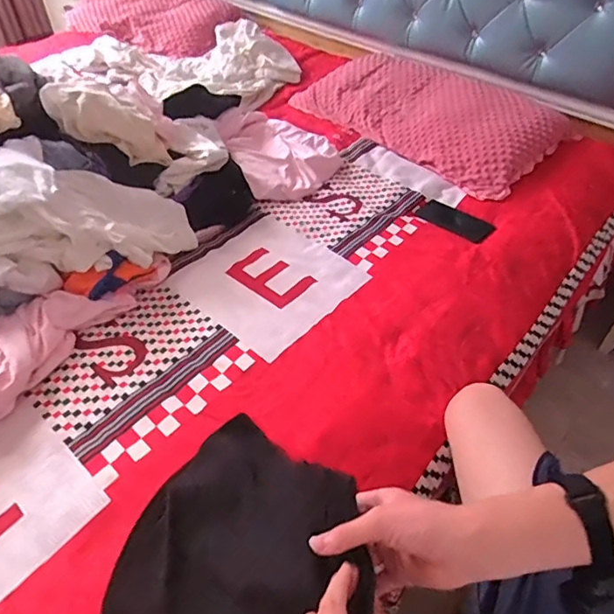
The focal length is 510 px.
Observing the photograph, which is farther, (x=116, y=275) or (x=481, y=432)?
(x=116, y=275)

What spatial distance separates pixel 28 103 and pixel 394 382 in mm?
870

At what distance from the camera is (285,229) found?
1.105m

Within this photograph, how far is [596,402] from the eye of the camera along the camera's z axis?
4.144 ft

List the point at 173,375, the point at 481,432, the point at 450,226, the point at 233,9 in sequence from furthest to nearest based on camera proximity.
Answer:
the point at 233,9 → the point at 450,226 → the point at 173,375 → the point at 481,432

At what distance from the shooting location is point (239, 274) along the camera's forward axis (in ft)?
3.281

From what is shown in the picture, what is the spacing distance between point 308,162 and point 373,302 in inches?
18.15

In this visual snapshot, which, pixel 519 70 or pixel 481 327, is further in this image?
pixel 519 70

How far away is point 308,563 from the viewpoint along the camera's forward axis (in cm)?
44.5

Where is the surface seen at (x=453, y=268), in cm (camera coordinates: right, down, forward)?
(29.3, -7.7, 100.0)

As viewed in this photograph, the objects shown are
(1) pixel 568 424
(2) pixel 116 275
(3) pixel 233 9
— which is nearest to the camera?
(2) pixel 116 275

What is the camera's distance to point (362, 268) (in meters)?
1.012

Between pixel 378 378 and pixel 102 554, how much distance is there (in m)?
0.453

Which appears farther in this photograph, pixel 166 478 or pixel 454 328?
pixel 454 328

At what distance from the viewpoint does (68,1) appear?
2.247m

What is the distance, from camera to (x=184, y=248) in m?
1.043

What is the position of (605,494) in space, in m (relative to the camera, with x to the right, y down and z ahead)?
(0.245, 0.154, 0.401)

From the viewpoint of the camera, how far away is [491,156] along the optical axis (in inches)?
45.70

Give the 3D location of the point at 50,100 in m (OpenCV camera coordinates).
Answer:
(-0.482, -0.389, 0.984)

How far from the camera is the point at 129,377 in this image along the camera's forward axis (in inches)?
32.33

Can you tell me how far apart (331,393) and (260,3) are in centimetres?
162.8

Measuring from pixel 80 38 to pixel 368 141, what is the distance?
117.4 centimetres

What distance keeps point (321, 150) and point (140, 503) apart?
912 mm
